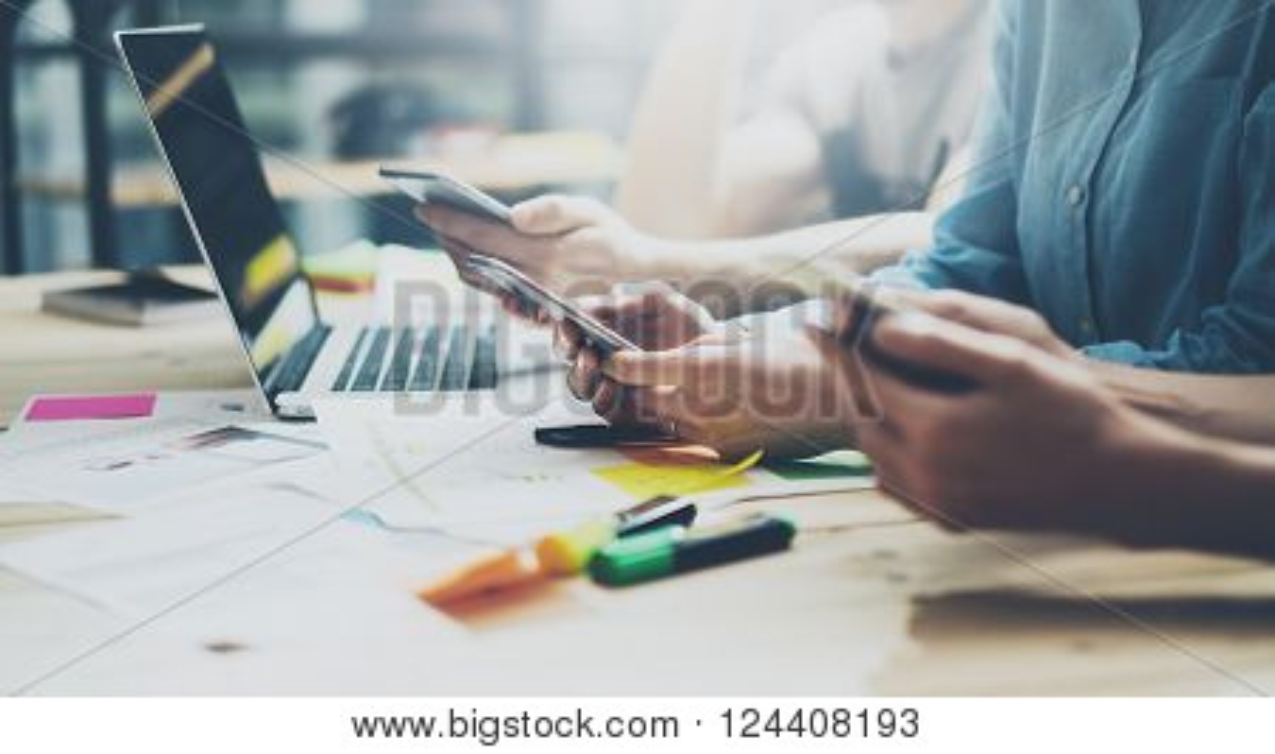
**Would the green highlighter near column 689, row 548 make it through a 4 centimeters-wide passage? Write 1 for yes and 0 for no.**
1

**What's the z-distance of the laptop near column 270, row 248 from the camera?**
156 centimeters or so.

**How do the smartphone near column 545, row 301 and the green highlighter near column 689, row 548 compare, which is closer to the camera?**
The green highlighter is closer to the camera.

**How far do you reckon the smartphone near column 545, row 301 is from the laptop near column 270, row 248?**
Close to 28 centimeters.

